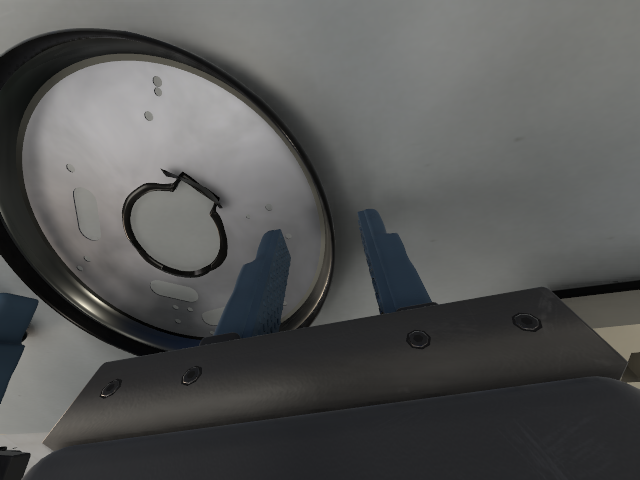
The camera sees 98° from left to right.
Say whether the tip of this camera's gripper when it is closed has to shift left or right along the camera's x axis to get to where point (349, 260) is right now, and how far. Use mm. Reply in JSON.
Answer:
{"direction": "right", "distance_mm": 20}

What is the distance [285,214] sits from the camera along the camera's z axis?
19.1 cm

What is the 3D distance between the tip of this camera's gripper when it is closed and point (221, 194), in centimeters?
8.2

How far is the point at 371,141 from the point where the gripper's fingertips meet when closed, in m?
0.06

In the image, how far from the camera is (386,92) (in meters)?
0.15

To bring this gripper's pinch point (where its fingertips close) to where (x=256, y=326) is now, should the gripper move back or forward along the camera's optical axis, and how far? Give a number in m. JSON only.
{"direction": "back", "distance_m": 0.060}

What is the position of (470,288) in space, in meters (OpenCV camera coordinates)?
(0.113, 0.036, 0.208)

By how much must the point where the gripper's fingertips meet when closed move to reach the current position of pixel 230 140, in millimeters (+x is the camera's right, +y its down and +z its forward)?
(-56, -59, 18)

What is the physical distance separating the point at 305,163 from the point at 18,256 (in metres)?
0.23

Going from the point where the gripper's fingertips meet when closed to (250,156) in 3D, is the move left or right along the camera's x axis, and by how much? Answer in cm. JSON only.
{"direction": "left", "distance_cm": 4.5}

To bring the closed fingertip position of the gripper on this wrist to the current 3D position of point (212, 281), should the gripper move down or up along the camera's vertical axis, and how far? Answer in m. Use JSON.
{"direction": "down", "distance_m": 0.036}

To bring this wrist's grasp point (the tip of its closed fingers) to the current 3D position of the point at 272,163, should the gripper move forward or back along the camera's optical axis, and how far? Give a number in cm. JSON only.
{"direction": "forward", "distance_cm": 2.2}

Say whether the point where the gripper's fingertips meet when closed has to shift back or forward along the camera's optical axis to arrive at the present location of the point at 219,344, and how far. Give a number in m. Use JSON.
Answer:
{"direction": "back", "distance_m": 0.084}

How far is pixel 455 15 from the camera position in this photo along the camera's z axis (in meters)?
0.13

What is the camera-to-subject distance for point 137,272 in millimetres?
227

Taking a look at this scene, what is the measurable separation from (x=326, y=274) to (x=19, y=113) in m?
0.22

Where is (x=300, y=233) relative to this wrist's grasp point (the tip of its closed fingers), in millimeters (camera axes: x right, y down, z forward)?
(-15, -2, 44)

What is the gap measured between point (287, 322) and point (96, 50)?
0.21 m

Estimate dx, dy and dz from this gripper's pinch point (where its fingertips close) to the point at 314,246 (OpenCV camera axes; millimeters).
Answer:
(-5, 7, 49)

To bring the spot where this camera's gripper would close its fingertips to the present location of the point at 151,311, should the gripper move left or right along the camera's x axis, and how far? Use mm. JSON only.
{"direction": "left", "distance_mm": 151}
